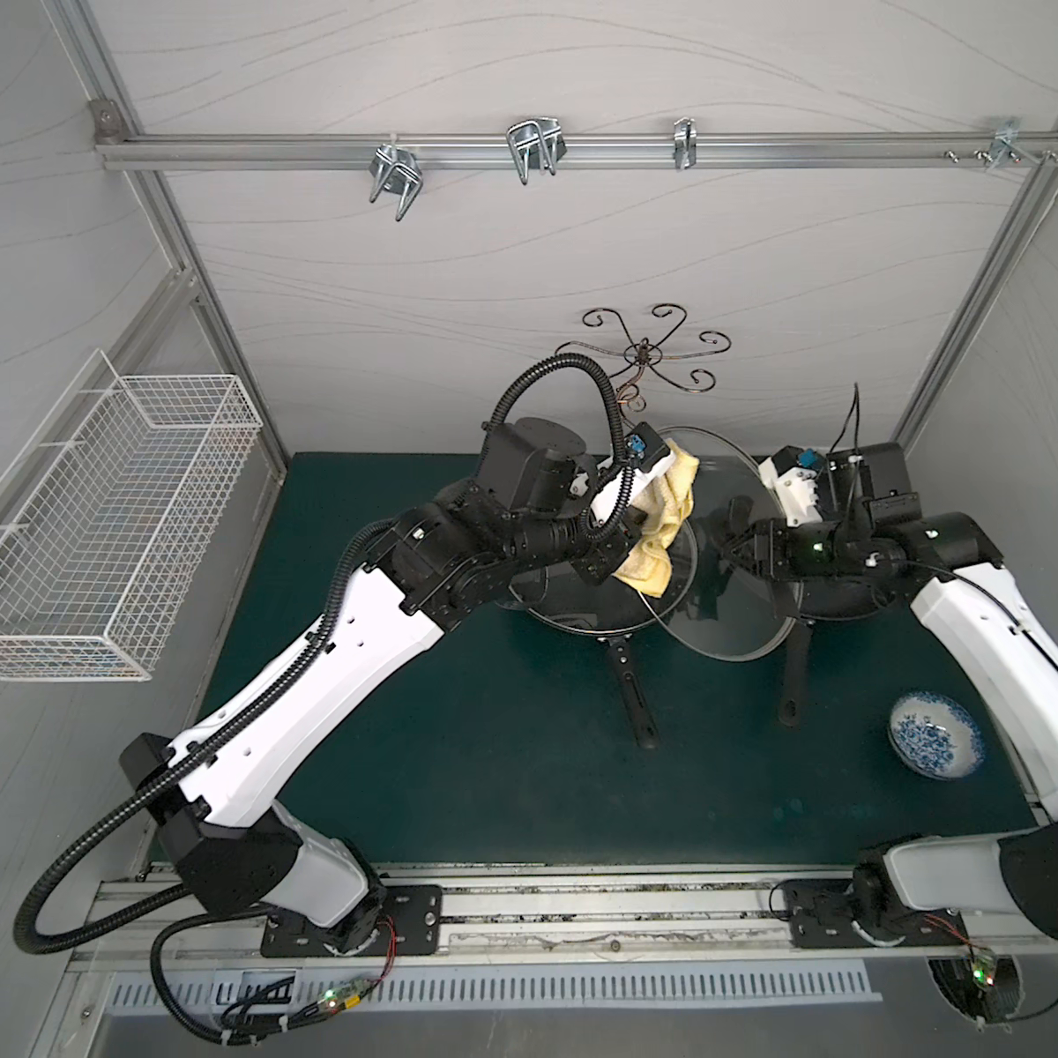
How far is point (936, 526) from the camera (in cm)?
53.7
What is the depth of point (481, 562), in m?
0.444
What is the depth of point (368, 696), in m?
0.447
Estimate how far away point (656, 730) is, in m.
0.785
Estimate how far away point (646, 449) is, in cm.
53.0
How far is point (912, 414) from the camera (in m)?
1.172
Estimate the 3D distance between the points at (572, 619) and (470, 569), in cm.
70.2
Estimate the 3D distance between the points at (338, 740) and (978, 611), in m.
0.483
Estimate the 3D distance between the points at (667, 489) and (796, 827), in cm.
52.5
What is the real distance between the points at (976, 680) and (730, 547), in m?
0.296
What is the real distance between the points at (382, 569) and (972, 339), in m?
1.038
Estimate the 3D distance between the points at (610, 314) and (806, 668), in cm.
59.1
